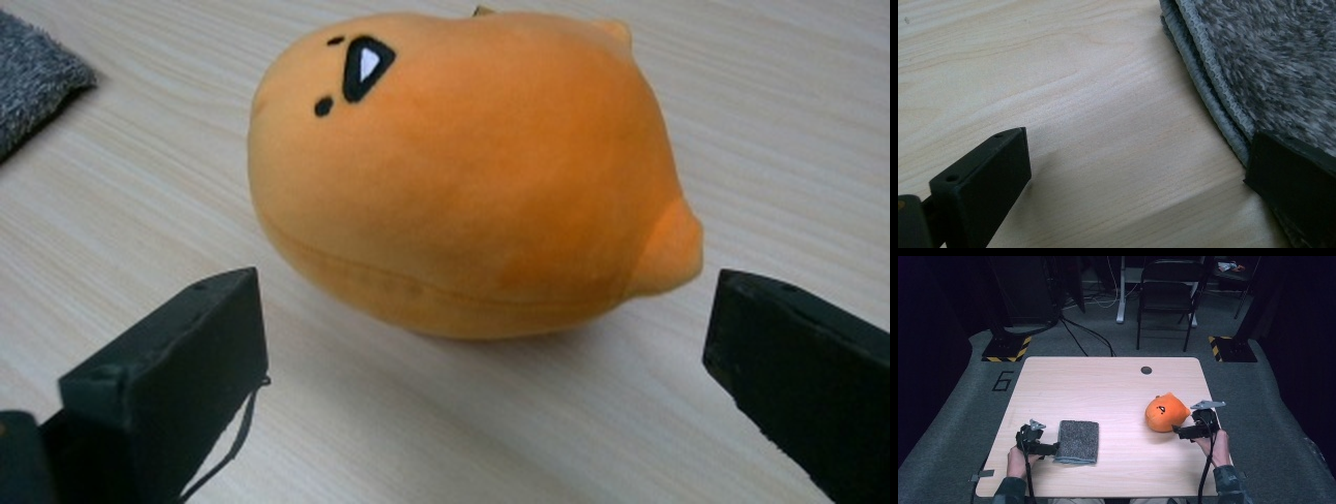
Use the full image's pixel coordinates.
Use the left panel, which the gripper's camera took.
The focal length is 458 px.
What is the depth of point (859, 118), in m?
0.232
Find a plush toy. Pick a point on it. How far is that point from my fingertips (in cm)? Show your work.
Where the fingertips would meet: pixel (480, 278), depth ≈ 11.2 cm
Plush toy: pixel (471, 167), depth ≈ 11.4 cm
Ahead = object depth − fingertip depth = 11.4 − 11.2 = 0.2 cm
Right of the fingertips ≈ -0.2 cm
Down from the fingertips ≈ -2.8 cm
Distance = √(ahead² + right² + down²) = √(0.2² + (-0.2)² + (-2.8)²) = 2.8 cm
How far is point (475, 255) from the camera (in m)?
0.120
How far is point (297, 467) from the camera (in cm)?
17.1
